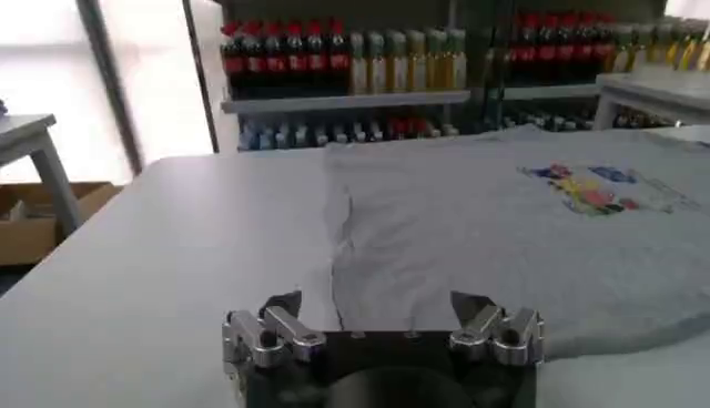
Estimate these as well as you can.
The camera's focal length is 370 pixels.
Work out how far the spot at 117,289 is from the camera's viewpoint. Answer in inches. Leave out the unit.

11.7

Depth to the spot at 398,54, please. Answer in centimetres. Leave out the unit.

127.7

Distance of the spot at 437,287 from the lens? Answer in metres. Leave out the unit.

0.289

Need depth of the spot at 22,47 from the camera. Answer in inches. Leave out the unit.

67.1

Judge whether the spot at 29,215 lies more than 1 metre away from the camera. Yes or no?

Yes.

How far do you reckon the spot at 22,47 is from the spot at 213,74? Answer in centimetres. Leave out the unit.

120.3

